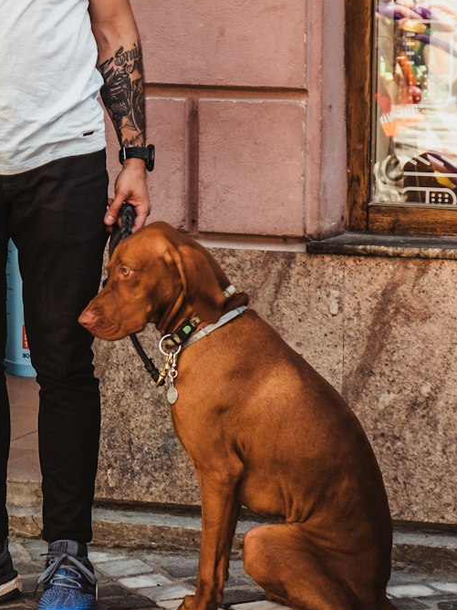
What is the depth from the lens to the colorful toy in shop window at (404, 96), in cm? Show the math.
Edge pixels: (383, 58), (391, 137)
Physical size parallel to the image plane ≈ 24.7 cm
Apparent size = √((391 − 383)² + (137 − 58)²) = 79 px
Focal length ≈ 1870 px
Depth = focal length × physical size / apparent size = 1870 × 24.7 / 79 = 584.7 cm
